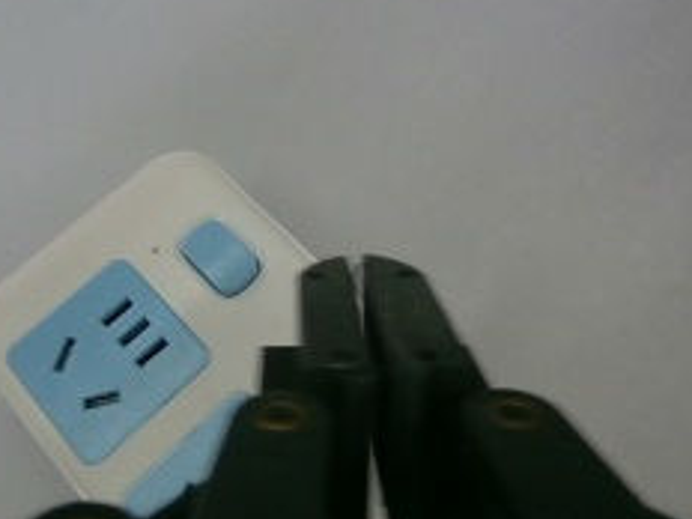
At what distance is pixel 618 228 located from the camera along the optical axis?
18.3 cm

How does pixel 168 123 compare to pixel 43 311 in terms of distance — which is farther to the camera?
pixel 168 123

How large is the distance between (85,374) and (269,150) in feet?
0.285

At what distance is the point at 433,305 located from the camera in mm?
91

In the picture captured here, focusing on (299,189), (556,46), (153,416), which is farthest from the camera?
(556,46)

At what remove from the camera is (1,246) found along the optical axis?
180 millimetres

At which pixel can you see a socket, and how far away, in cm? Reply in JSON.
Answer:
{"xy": [105, 356], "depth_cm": 13.8}

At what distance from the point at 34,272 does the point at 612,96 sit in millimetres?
170

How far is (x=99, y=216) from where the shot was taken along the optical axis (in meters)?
0.151

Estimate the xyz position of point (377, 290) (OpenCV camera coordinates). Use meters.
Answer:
(0.004, 0.005, 0.095)

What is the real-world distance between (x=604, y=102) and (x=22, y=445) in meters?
0.190

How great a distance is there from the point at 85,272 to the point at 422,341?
95 millimetres

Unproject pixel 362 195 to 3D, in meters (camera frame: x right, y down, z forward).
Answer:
(0.004, -0.018, 0.187)

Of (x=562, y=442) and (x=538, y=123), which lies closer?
(x=562, y=442)

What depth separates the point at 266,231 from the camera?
0.149 metres

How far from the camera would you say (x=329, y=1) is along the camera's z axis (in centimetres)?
21.4

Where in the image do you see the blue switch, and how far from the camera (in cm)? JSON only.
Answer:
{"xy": [219, 255], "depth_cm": 14.6}

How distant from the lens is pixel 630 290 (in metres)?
0.177

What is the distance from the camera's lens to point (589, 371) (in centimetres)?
16.8
